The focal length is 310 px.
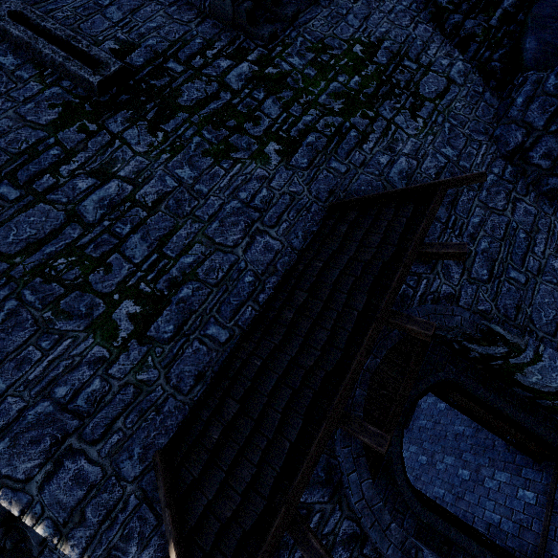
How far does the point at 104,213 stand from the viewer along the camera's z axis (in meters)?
4.36

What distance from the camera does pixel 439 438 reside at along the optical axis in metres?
8.10

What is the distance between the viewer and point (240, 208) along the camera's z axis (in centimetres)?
476

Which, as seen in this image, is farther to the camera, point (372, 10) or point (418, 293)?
point (372, 10)

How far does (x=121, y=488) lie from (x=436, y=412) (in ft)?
27.4

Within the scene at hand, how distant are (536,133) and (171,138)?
6838mm

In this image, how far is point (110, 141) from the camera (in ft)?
15.7

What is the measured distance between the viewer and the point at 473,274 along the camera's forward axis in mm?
5067

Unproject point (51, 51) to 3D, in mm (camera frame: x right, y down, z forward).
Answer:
(-3824, -3822, 4993)

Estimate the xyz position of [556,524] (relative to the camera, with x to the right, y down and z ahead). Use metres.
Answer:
(4.24, 3.74, 4.83)

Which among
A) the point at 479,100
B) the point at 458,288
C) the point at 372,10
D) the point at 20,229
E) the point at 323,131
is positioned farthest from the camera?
the point at 372,10

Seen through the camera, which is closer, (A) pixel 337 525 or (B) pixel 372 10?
(A) pixel 337 525

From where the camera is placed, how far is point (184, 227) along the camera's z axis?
14.7 feet

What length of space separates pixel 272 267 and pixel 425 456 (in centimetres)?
723

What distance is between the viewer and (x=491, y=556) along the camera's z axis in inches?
172

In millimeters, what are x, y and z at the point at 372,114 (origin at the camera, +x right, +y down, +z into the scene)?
(1818, -3212, 5942)

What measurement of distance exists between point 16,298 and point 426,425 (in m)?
9.86

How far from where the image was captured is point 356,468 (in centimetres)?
370

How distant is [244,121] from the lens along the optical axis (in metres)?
5.36

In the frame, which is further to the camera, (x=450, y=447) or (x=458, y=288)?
(x=450, y=447)

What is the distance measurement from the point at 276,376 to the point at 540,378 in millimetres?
4051

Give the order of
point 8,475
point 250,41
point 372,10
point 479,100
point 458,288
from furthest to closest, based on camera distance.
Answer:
point 372,10 > point 479,100 > point 250,41 > point 458,288 > point 8,475

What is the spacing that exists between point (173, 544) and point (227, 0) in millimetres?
8213
